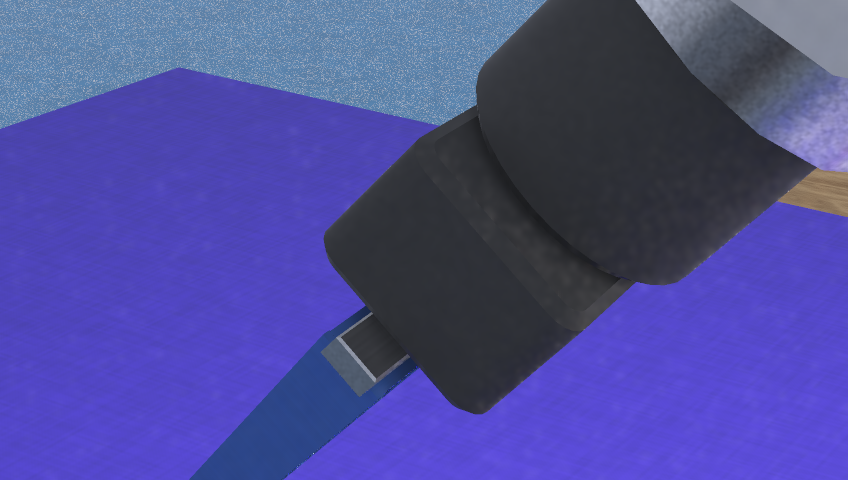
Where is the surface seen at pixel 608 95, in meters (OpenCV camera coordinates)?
(0.034, -0.026, 0.352)

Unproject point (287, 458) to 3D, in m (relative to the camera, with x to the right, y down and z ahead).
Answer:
(-0.028, 0.045, 0.394)

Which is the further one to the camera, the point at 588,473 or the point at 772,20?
the point at 588,473

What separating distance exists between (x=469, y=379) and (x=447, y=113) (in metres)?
4.021

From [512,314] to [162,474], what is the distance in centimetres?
68.3

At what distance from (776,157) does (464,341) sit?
0.068 meters

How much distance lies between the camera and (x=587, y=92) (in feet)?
1.163

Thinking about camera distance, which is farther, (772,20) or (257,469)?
(257,469)

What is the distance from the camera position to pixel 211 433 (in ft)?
3.486

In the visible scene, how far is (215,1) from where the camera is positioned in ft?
17.249

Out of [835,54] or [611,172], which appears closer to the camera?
[835,54]

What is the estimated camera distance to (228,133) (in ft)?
5.095

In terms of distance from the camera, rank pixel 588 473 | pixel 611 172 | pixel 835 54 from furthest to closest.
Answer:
1. pixel 588 473
2. pixel 611 172
3. pixel 835 54

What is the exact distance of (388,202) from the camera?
1.199 ft

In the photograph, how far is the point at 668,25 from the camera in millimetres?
336

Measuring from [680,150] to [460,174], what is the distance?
42 mm

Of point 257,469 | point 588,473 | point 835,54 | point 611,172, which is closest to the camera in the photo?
point 835,54

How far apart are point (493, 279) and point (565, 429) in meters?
0.730

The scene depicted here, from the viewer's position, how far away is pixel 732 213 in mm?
363

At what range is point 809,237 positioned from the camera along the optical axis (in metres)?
1.374

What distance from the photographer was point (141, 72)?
4606 mm

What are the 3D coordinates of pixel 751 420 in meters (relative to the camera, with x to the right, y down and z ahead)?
(0.186, 0.103, 1.098)

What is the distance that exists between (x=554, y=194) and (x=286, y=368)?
793 millimetres
